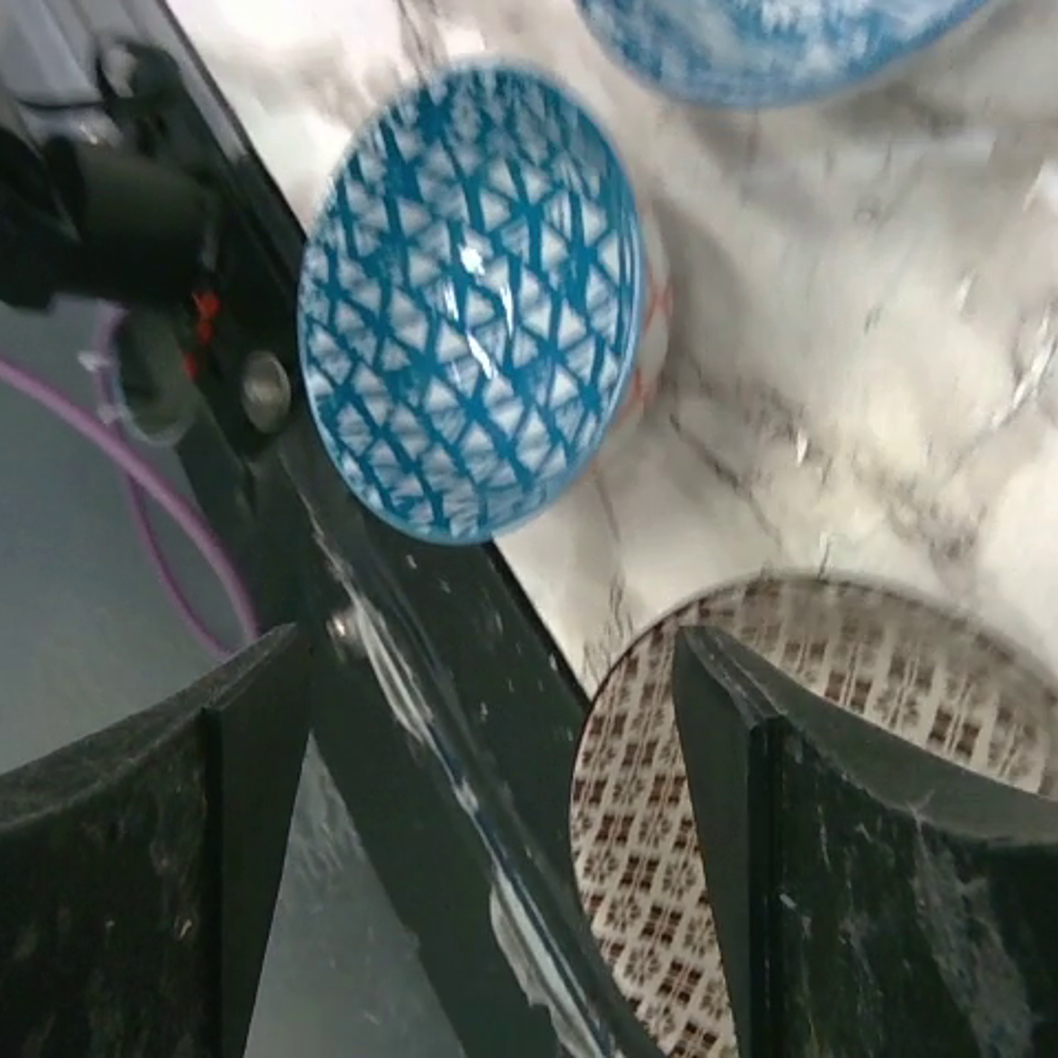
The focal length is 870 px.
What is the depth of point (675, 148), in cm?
23.8
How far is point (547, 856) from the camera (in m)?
0.28
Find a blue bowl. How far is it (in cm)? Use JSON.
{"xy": [472, 285], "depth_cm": 26.6}
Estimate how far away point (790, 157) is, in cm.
21.9
